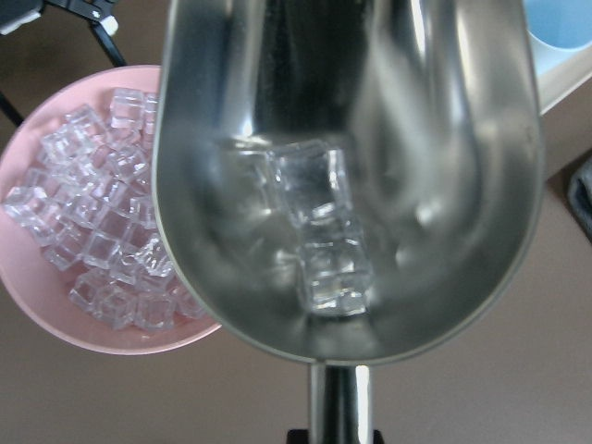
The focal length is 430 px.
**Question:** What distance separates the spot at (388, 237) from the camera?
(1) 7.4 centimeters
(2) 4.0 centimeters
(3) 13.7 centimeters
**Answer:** (3) 13.7 centimeters

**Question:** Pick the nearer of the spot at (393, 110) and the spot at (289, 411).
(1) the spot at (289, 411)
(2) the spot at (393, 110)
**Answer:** (2) the spot at (393, 110)

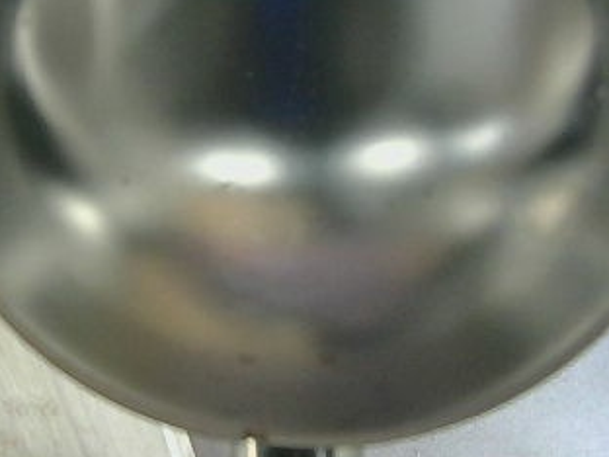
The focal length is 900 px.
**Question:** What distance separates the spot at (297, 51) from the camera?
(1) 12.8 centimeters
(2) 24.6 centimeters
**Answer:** (1) 12.8 centimeters

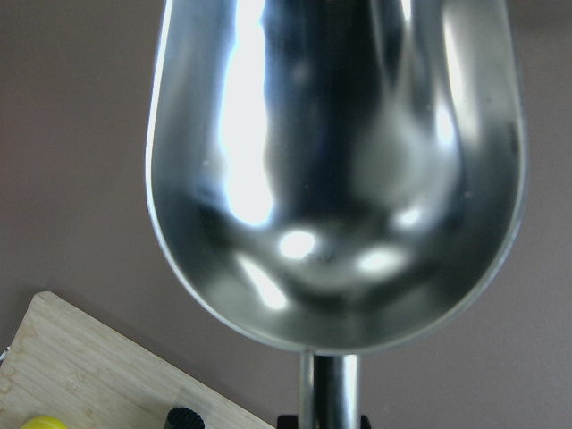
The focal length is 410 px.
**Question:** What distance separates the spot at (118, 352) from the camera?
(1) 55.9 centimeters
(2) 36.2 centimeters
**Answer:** (2) 36.2 centimeters

